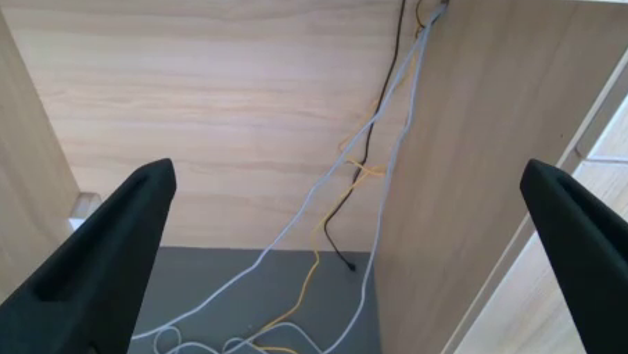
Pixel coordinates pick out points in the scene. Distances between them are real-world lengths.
* **line length pixel <200, 64> to pixel <343, 165>:** 37 centimeters
* **pixel <627, 65>–pixel <294, 142> distance:** 73 centimeters
* **pixel <294, 142> camera distance:** 103 centimeters
* **less depth (pixel <627, 65> vs pixel <503, 258>):** Pixel <627, 65>
* **depth reading for pixel <343, 165>:** 106 centimeters
* **viewer distance to pixel <70, 6>:** 83 centimeters
